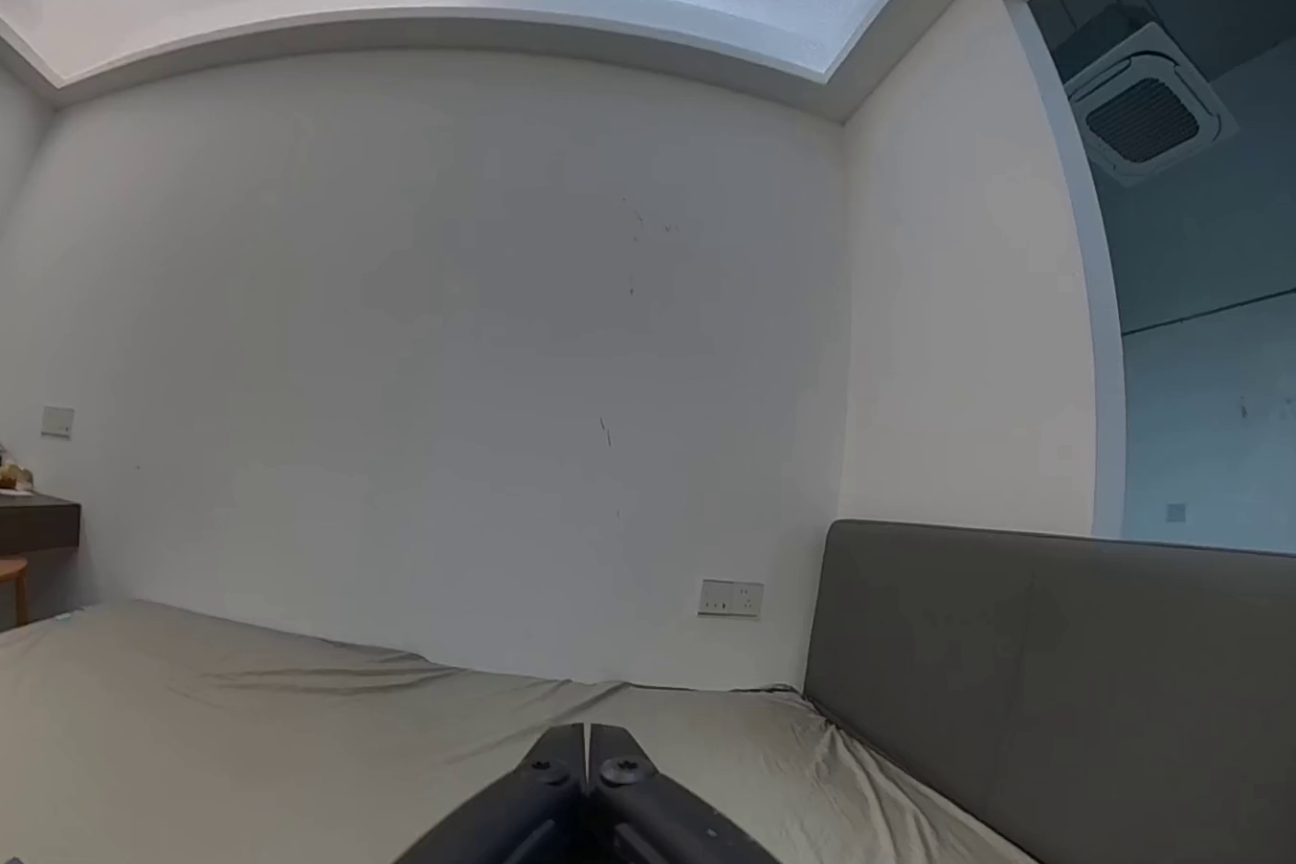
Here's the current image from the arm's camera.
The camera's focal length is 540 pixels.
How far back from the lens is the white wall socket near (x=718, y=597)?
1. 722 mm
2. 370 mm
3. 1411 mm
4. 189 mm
3.
